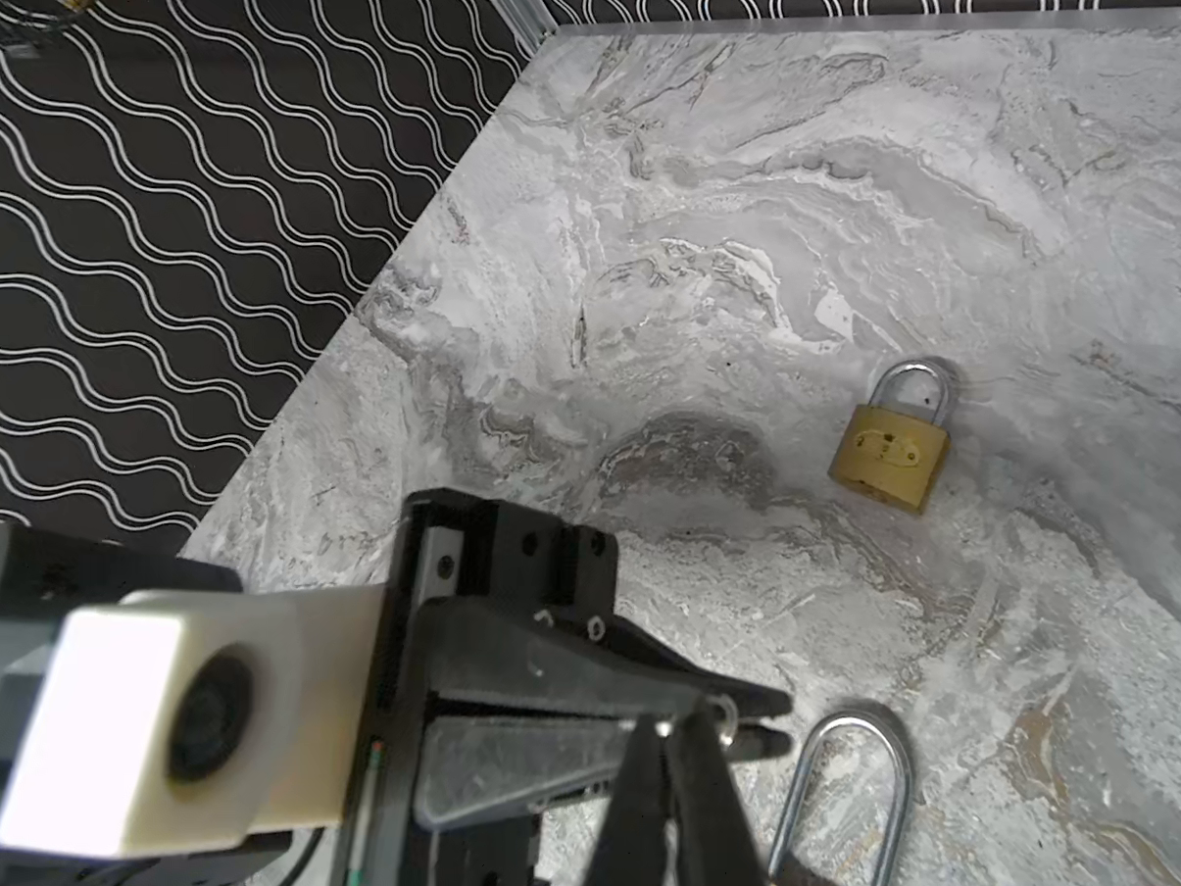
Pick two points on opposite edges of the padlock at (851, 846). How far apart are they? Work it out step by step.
Physical span: about 4.9 cm
Edges: (776, 833), (896, 854)
Span in pixels = sqrt((896 - 776)^2 + (854 - 833)^2) = 122 px
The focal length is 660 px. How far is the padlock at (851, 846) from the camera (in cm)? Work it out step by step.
Depth = focal length * physical span / span in pixels = 660 * 4.9 / 122 = 26.5 cm
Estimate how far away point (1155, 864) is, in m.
0.228
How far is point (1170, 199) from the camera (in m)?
0.333
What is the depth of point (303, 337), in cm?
68.2
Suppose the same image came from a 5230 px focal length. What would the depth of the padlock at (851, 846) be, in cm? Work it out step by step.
Depth = focal length * physical span / span in pixels = 5230 * 4.9 / 122 = 210.1 cm
